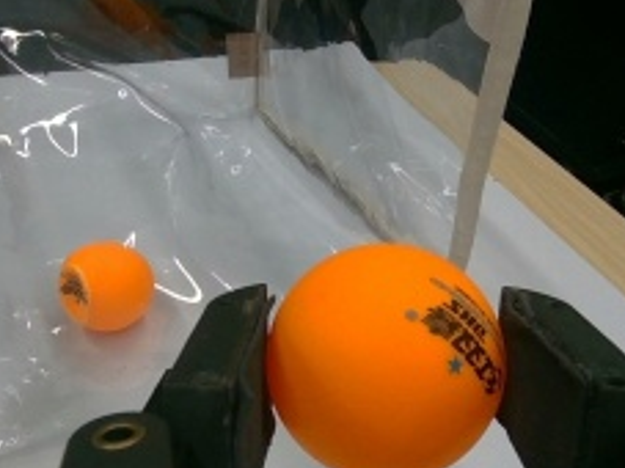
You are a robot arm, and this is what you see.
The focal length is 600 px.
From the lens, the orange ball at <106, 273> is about 24.9 centimeters away.
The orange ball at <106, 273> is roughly 3.8 centimeters across.
